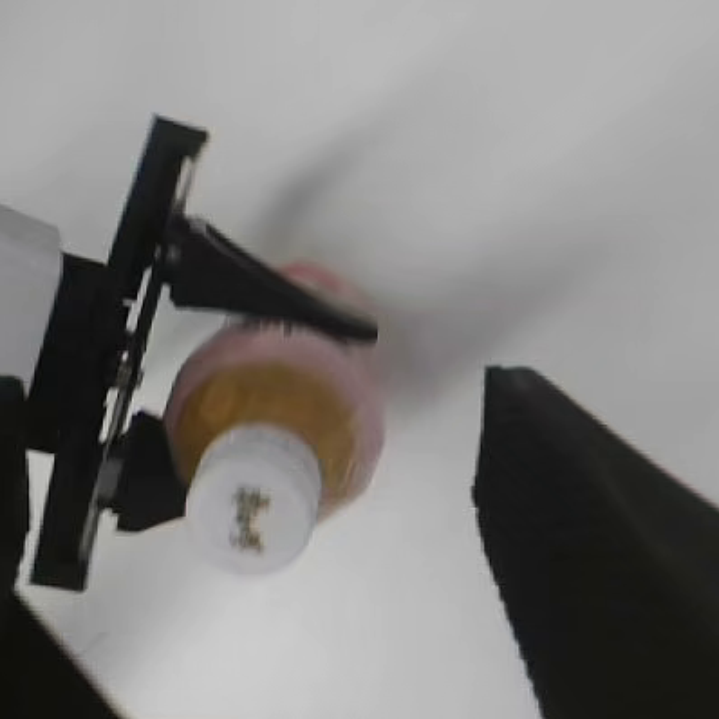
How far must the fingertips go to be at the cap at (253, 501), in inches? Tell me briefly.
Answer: That's about 3.9 in.
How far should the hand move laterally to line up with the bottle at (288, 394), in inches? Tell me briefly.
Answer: I'd say 0.5 in right.
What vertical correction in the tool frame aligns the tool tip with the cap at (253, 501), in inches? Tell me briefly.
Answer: Move the gripper 2.8 in down.
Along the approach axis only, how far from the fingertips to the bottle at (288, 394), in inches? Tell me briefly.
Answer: I'd say 4.7 in.
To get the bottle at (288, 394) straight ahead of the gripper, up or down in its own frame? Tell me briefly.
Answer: It's down.
